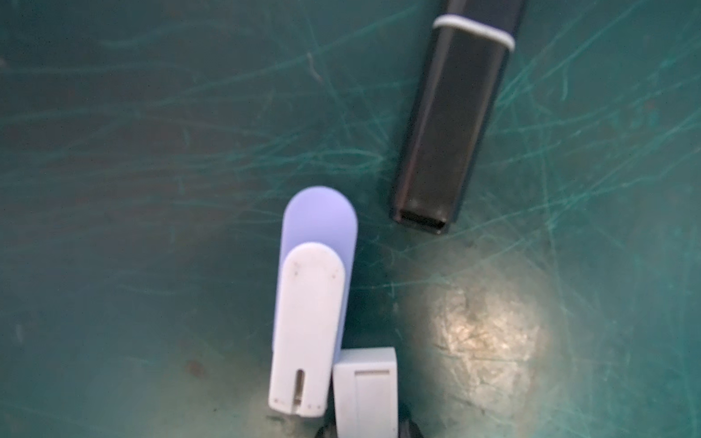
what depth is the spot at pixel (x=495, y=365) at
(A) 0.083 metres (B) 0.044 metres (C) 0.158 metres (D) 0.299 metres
A

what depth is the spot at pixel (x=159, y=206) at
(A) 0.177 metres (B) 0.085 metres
B

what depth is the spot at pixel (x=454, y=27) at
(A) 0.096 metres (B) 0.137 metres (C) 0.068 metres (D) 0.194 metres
C

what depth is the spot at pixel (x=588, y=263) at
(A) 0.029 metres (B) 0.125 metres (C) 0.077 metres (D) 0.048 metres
C

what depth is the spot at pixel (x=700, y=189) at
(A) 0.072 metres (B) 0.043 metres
A

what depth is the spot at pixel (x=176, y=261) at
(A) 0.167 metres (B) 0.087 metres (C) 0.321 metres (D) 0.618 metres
B

